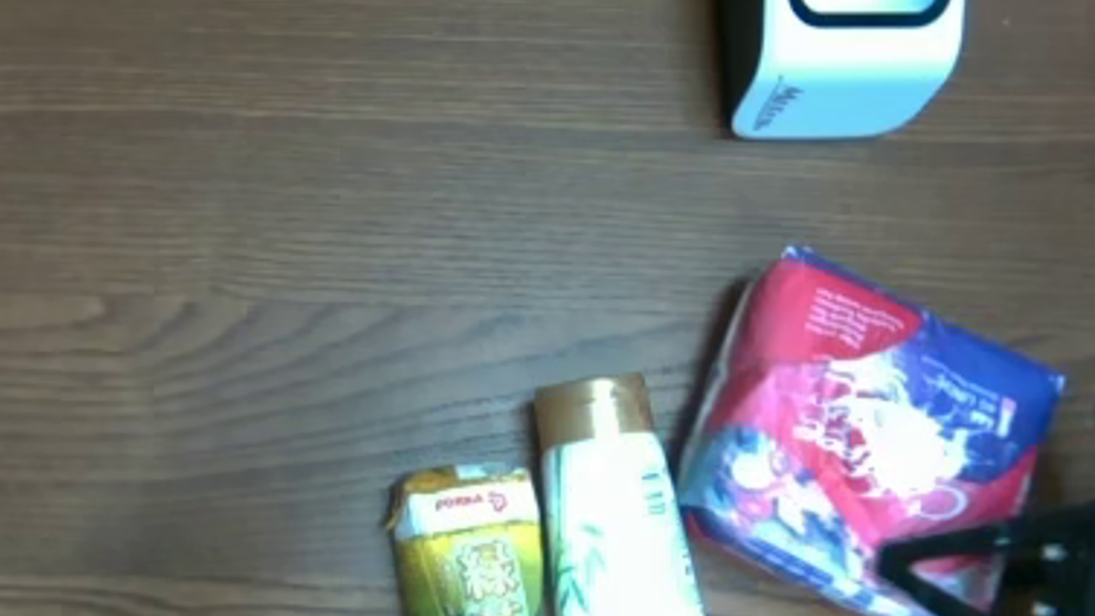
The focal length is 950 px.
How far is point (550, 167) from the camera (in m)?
0.445
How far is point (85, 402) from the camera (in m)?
0.412
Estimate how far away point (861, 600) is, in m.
0.373
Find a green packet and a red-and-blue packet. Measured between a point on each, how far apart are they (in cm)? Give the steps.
Green packet: at (469, 521), depth ≈ 37.2 cm
Red-and-blue packet: at (875, 419), depth ≈ 37.4 cm
Gap in the image plane ≈ 16.7 cm
Depth gap = 37.4 − 37.2 = 0.2 cm
Distance = √(gap in the image plane² + depth gap²) = √(16.7² + 0.2²) = 16.7 cm
